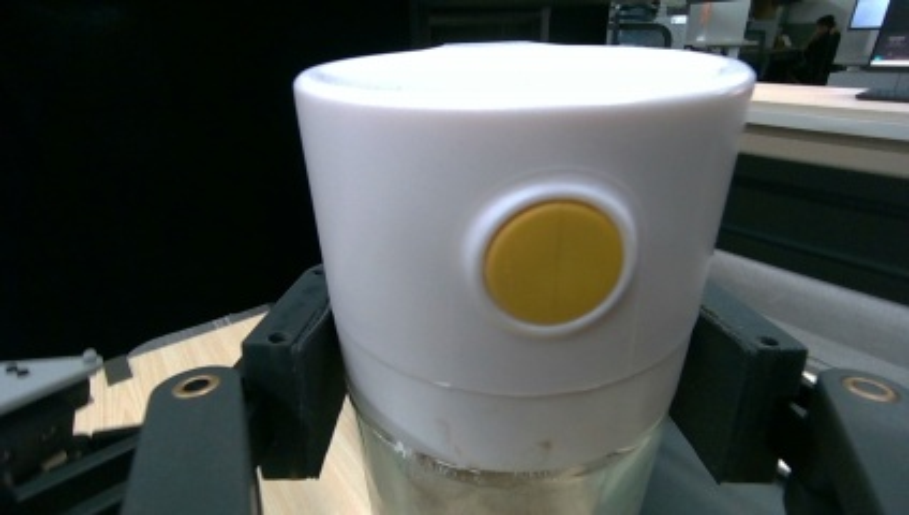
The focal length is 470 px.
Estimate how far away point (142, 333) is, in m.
1.23
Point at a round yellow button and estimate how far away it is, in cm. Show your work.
Pixel: (556, 262)
Edge pixels: (481, 262), (620, 262)
Size in pixels = 620 − 481 = 139 px
Physical size ≈ 1.5 cm
Depth = focal length × physical size ÷ size in pixels = 470 × 1.5 ÷ 139 = 5.1 cm
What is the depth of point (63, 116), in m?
0.99
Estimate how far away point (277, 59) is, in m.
1.21
